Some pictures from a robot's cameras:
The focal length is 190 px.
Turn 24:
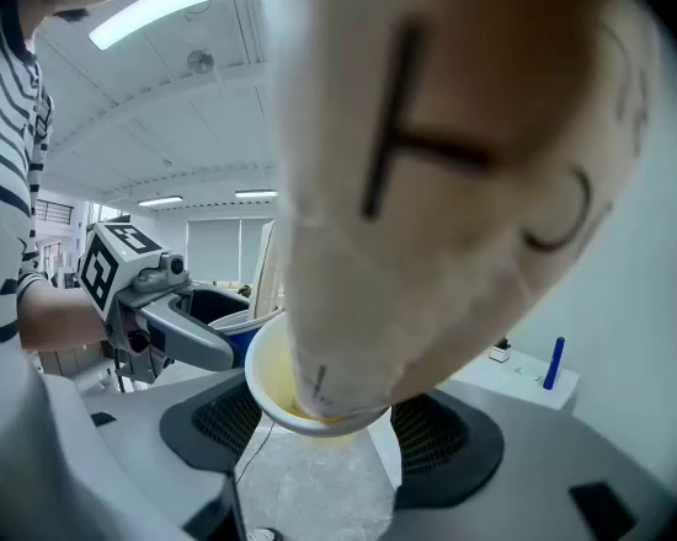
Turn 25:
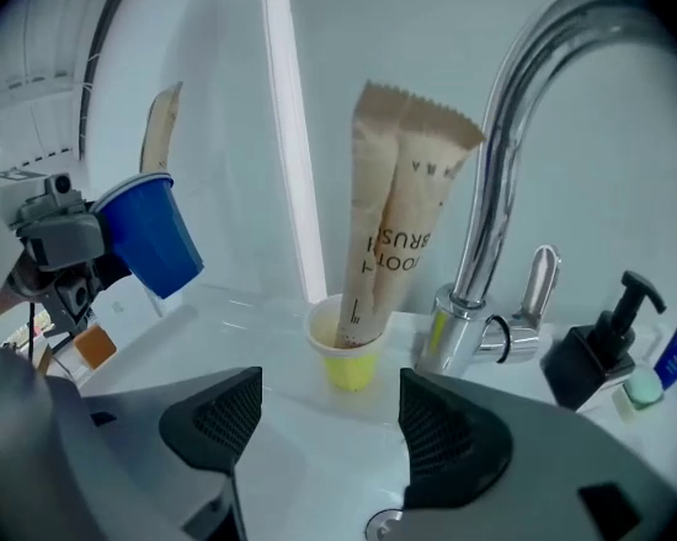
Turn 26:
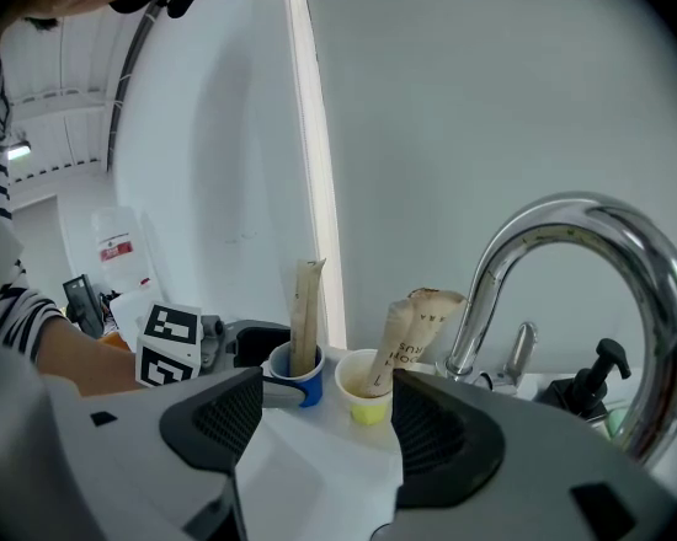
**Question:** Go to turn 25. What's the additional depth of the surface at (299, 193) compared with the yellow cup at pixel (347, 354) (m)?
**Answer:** 0.22

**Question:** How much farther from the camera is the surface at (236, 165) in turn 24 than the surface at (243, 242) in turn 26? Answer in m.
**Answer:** 2.32

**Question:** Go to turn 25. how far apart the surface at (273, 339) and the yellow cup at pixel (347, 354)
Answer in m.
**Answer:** 0.16

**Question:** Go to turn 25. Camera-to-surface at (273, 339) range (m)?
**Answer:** 0.24

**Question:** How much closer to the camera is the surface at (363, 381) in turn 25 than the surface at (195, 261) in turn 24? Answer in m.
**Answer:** 4.18

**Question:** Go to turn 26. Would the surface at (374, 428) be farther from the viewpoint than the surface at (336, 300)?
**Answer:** No.

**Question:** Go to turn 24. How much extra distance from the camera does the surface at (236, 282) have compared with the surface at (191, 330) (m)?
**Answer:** 4.57

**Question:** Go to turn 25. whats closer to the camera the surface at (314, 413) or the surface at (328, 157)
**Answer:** surface at (314, 413)

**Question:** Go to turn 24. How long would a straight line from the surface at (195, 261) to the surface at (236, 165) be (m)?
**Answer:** 3.23

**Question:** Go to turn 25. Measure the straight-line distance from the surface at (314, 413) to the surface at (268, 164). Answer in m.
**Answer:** 0.36

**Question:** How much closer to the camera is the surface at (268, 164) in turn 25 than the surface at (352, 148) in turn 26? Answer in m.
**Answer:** 0.06

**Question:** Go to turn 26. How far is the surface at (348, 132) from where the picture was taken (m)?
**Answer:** 0.33

